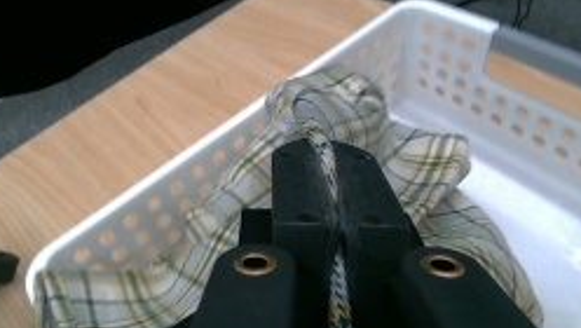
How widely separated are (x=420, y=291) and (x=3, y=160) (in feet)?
1.407

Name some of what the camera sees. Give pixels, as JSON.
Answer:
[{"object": "cloth", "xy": [385, 158]}]

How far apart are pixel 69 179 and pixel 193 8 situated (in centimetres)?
111.8

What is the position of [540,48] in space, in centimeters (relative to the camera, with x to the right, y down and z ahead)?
(14.2, -6.6, 29.2)

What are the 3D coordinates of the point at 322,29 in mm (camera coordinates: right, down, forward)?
(29, -125, 470)

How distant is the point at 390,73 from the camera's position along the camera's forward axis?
36.2cm

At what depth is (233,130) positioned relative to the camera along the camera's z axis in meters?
0.286

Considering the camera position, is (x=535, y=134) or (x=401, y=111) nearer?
(x=535, y=134)

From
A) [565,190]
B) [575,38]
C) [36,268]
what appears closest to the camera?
[36,268]

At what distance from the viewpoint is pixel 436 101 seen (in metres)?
0.367

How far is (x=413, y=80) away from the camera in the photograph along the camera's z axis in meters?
0.371

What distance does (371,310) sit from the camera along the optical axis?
0.079 metres

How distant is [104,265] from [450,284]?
0.793ft

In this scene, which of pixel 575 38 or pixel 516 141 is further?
pixel 575 38

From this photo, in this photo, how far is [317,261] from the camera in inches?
3.09

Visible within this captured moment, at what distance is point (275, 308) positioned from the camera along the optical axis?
62 millimetres

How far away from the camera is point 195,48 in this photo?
0.477 m

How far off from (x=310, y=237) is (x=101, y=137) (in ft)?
1.223
